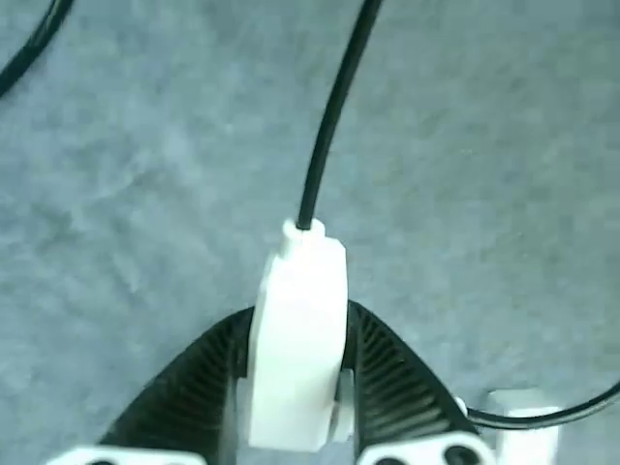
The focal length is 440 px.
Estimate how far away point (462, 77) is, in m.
0.18
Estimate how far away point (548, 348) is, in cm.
21.8
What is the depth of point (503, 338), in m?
0.21
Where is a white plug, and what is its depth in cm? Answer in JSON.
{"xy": [303, 281], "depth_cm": 11.0}
